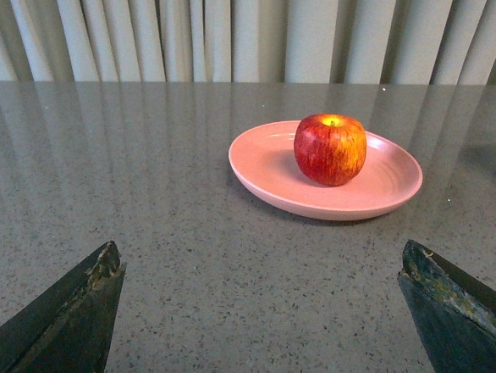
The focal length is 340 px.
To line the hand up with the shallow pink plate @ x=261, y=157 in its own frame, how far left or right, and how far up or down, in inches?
right by 1.4, down by 4.3
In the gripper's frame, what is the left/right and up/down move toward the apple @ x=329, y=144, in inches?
right by 3.4, down by 2.4
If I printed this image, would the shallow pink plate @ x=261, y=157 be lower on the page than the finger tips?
no
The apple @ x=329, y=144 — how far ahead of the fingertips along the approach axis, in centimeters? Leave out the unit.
20.5
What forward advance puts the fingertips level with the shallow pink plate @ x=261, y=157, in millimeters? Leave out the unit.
273
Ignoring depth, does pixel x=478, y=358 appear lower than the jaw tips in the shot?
yes
